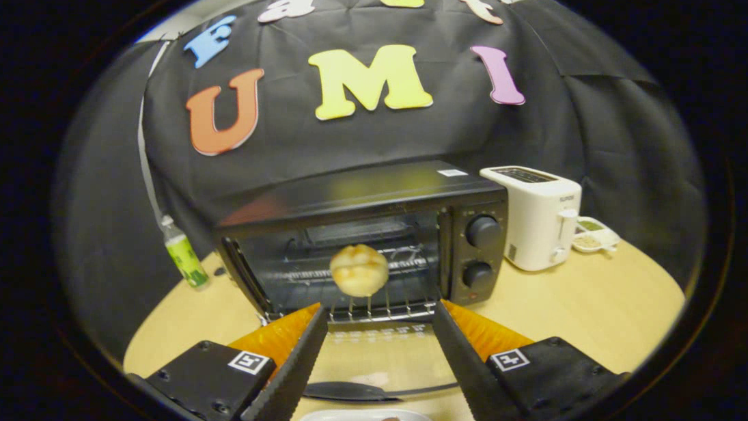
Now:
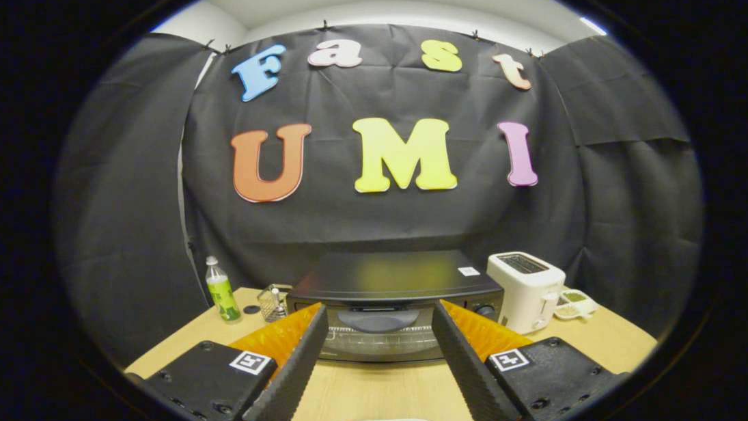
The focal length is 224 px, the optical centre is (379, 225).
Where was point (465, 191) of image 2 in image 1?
[443, 108]
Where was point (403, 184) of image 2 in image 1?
[370, 105]
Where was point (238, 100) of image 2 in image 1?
[191, 68]
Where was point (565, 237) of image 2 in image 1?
[563, 162]
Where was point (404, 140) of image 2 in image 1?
[367, 65]
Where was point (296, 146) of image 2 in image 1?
[249, 91]
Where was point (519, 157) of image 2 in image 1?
[500, 77]
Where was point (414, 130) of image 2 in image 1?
[376, 55]
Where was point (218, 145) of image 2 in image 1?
[175, 112]
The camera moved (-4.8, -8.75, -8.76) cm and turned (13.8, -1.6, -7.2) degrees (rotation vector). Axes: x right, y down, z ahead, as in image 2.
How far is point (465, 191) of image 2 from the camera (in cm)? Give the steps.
Same point in image 1: (443, 108)
Lens distortion: too large to triangulate
Depth ≈ 71.2 cm
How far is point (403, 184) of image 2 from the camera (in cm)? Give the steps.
Same point in image 1: (370, 105)
Lens distortion: too large to triangulate
Depth ≈ 71.3 cm
